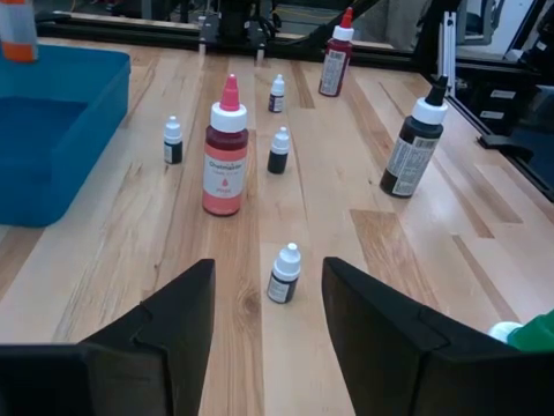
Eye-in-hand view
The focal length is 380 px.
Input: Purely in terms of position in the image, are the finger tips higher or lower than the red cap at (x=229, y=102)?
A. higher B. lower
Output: B.
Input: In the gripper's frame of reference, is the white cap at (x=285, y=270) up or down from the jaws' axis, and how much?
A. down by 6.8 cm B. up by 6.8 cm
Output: A.
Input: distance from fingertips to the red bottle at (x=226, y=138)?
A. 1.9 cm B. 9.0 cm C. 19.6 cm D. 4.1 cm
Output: C.
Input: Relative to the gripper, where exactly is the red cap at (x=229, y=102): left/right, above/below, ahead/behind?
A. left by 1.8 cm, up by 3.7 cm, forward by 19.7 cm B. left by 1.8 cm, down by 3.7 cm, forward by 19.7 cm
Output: A.
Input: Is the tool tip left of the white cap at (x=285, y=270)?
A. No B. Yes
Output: B.
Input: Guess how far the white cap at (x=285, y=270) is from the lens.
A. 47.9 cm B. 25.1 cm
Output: B.
